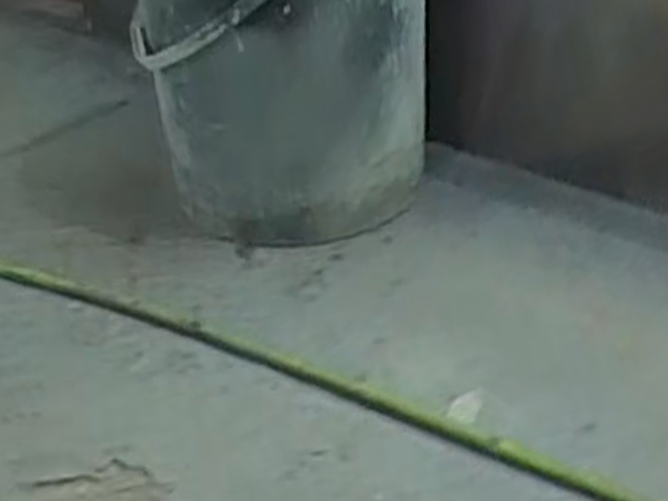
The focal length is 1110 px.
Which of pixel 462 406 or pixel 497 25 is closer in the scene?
pixel 462 406

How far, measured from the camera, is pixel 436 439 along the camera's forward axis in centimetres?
86.0

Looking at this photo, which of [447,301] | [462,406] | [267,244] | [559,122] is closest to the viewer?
[462,406]

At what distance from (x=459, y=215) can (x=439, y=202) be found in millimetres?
31

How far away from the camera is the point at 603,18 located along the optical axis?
1.164m

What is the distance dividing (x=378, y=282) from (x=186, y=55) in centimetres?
27.6

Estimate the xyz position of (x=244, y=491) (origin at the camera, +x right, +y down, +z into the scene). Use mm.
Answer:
(-66, 176, 820)

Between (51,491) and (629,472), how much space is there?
0.431 metres

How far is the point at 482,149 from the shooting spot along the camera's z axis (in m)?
1.217

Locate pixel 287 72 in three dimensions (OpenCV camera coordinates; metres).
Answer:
(-0.042, -0.162, 1.002)

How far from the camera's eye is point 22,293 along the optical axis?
106.2 centimetres

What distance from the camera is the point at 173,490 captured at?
0.827 metres

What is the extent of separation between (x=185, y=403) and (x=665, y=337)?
15.78 inches

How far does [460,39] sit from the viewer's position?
1145 millimetres

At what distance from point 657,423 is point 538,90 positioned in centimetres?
46.1

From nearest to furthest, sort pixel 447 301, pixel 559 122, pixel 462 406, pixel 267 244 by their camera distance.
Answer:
pixel 462 406 → pixel 447 301 → pixel 267 244 → pixel 559 122

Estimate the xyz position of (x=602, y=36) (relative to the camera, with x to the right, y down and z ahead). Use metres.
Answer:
(0.284, -0.226, 1.174)

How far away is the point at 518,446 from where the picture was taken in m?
0.846

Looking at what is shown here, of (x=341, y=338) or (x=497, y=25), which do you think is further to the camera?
(x=497, y=25)

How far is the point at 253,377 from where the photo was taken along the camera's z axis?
3.051 ft

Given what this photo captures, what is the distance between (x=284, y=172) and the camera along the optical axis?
43.40 inches

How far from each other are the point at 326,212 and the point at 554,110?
12.14 inches

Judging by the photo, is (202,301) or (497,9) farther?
(497,9)
